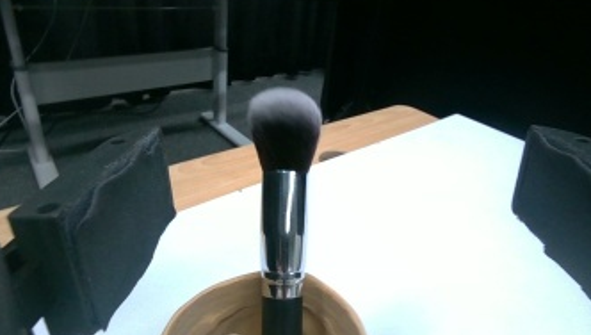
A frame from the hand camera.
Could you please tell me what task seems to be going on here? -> Possibly picking up or placing a brush.
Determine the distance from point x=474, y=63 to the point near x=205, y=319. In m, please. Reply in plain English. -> approx 1.144 m
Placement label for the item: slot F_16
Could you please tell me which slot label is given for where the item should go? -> F_16
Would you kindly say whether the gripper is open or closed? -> It is open.
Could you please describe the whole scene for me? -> A makeup brush with soft, dark bristles and a shiny metal collar stands upright in a round, light brown container, between two black gripper fingers. Beneath is a white surface with a wooden table edge behind it. The background is dark, with a grey metal frame on the left.
